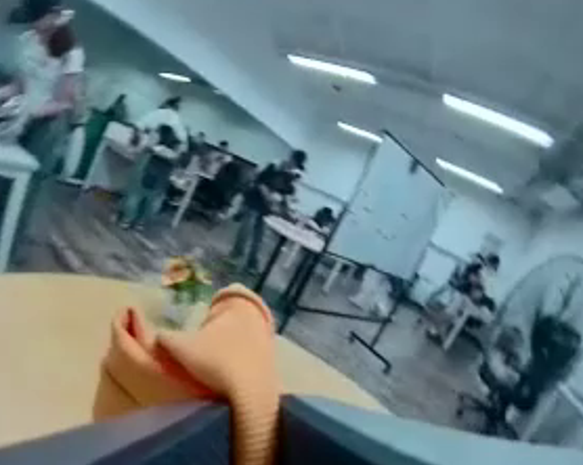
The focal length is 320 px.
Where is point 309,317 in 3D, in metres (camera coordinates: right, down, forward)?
(0.187, 0.858, 3.133)

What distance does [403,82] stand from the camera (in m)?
4.51

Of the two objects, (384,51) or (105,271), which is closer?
(105,271)

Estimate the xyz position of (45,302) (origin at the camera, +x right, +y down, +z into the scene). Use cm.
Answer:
(-42.8, 12.3, 44.9)

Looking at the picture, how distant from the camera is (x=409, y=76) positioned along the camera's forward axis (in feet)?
14.41

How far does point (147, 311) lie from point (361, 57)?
501.7 cm

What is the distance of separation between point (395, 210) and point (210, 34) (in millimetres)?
3382

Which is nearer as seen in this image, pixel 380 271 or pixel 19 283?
pixel 19 283

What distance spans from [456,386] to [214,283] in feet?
8.86

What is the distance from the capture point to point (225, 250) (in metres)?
4.01

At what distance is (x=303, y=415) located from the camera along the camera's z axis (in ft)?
0.29

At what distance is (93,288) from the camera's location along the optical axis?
56.9cm

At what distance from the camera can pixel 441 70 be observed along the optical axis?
387.5 cm

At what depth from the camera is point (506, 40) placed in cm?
278.5

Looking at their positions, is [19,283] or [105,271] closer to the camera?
[19,283]

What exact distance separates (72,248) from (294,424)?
2.62m

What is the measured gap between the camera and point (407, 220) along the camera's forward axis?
2.39 metres

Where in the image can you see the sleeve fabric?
(242, 373)
